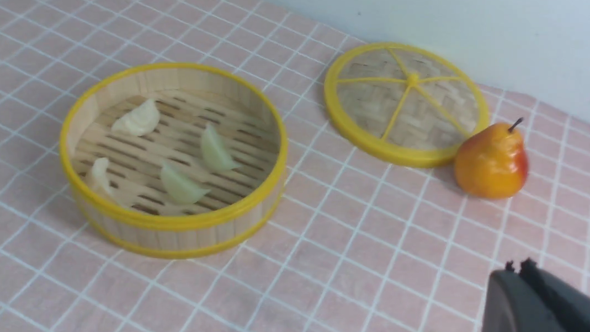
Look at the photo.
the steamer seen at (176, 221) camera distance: 44.3 cm.
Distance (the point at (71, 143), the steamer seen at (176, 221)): 15.3 cm.
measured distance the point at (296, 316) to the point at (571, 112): 47.7 cm.
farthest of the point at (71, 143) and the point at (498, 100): The point at (498, 100).
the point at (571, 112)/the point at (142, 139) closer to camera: The point at (142, 139).
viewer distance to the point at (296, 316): 44.7 cm.
